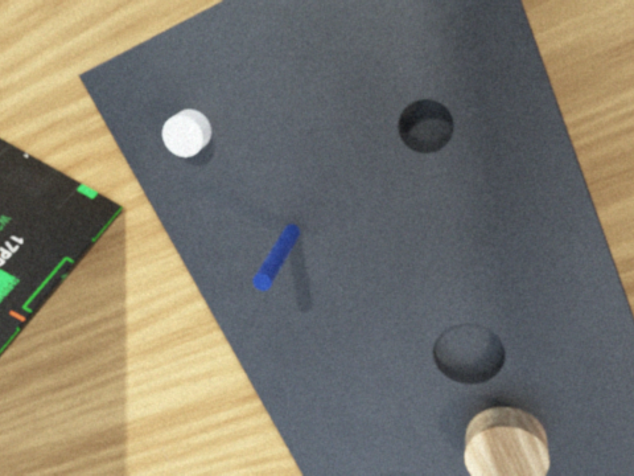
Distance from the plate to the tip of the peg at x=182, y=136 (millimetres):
6 millimeters
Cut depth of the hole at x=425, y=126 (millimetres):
11 millimeters
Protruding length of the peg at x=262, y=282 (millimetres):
29 millimeters
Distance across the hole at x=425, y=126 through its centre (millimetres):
13 millimeters
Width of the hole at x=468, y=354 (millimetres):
19 millimeters
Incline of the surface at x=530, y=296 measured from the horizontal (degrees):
0°
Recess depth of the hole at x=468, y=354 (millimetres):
5 millimeters
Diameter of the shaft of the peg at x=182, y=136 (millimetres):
10 millimeters
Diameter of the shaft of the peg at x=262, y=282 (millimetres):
4 millimeters
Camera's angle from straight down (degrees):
27°
